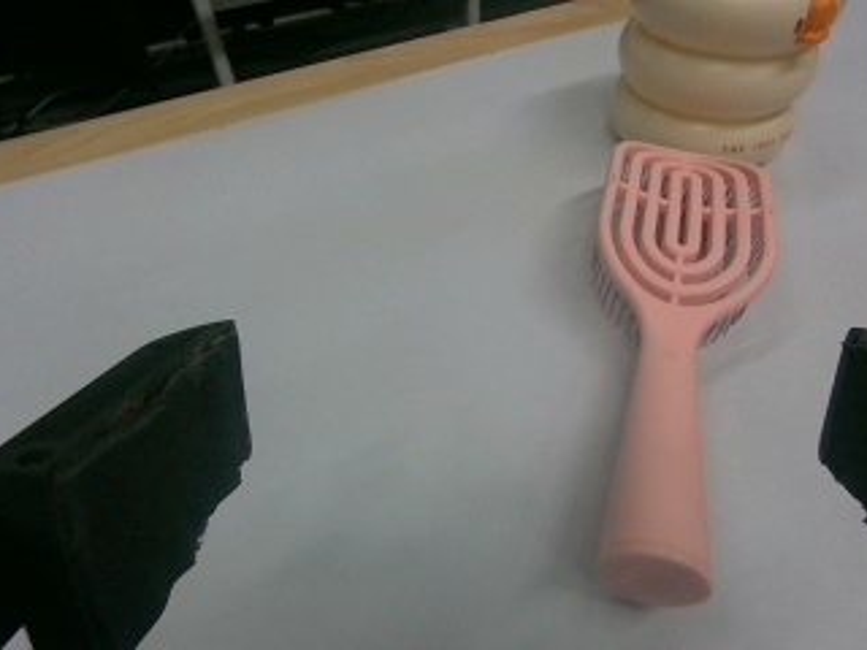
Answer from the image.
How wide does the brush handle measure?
That'd be about 25 millimeters.

